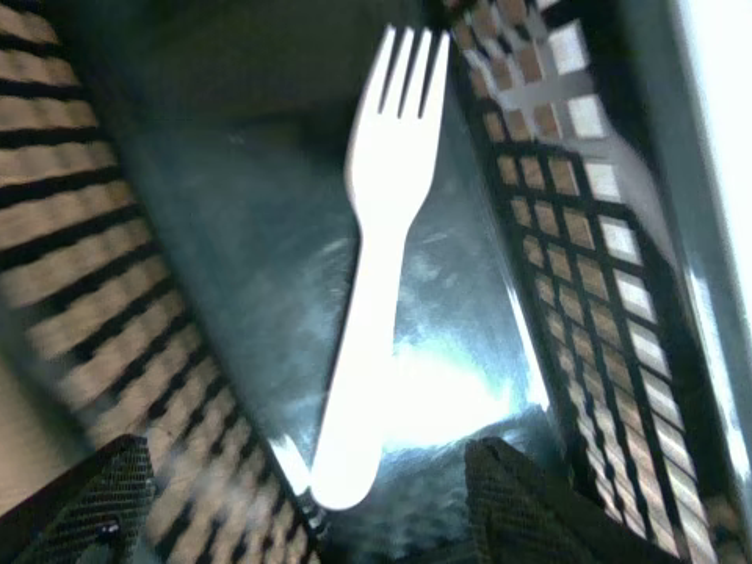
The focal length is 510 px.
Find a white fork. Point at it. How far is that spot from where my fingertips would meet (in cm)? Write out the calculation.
Where the fingertips would meet: at (295, 463), depth ≈ 9.5 cm
White fork: at (395, 138), depth ≈ 15.8 cm
Forward = object depth - fingertip depth = 15.8 - 9.5 = 6.3 cm
Right of the fingertips ≈ 3.0 cm
Down from the fingertips ≈ -7.9 cm
Straight-line distance = √(forward² + right² + down²) = √(6.3² + 3.0² + (-7.9)²) = 10.5 cm
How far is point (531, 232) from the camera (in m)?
0.14
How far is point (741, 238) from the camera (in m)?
0.17
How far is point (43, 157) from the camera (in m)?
0.12
